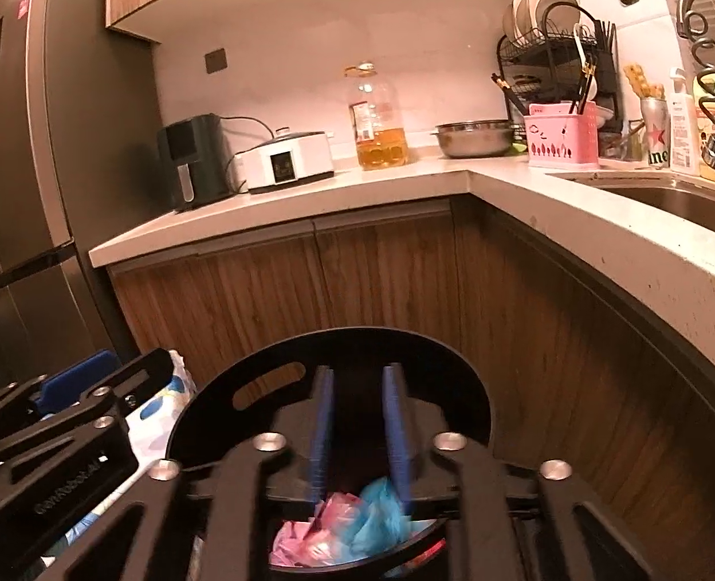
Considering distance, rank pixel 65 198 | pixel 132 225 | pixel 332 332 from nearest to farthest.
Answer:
pixel 332 332 < pixel 65 198 < pixel 132 225

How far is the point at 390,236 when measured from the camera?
28.76 inches

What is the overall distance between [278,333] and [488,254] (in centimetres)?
52.0

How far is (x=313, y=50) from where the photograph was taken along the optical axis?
1.03 metres

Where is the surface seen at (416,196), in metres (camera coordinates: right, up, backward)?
(0.118, 0.188, -0.677)

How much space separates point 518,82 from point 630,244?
109.0 cm

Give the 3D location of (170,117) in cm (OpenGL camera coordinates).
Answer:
(-74.0, 68.5, -111.2)

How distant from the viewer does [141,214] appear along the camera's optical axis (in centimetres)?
99.5

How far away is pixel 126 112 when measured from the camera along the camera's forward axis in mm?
883

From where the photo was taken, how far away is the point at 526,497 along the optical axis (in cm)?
6.8

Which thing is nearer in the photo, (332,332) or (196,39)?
(332,332)

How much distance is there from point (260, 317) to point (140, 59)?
1.11 meters

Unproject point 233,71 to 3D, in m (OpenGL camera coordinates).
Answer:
(-0.463, 0.816, -1.054)

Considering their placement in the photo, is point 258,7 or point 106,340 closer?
point 106,340

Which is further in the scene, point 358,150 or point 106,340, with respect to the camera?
point 358,150

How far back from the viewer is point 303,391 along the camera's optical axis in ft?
1.09

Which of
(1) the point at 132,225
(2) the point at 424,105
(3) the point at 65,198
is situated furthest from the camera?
(2) the point at 424,105

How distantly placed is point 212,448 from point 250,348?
0.63 meters

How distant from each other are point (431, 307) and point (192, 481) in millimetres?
755

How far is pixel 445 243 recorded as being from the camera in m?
0.73

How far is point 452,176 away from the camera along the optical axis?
0.65 meters

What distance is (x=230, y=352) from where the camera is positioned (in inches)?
34.01

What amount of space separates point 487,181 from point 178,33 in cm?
132.1
